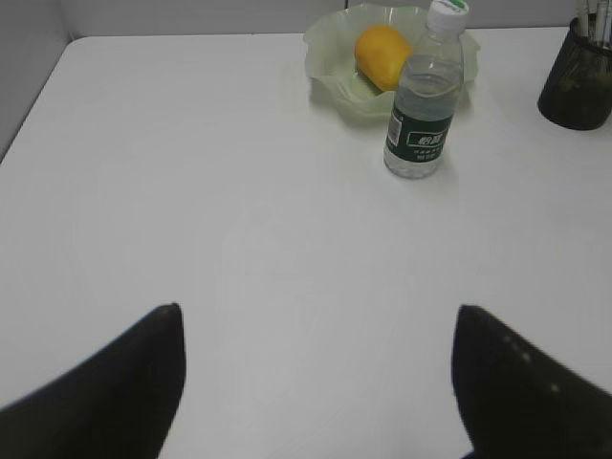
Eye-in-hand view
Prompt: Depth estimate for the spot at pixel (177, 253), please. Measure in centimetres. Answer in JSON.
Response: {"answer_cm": 41.8}

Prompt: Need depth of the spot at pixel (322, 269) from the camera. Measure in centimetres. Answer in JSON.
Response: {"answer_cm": 40.8}

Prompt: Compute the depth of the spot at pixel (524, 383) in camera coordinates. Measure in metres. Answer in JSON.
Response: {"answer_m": 0.084}

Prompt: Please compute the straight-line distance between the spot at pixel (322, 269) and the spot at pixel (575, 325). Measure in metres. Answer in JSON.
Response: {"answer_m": 0.205}

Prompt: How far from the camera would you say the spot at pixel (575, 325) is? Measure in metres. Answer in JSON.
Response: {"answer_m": 0.376}

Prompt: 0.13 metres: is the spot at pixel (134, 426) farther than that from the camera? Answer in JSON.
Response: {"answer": false}

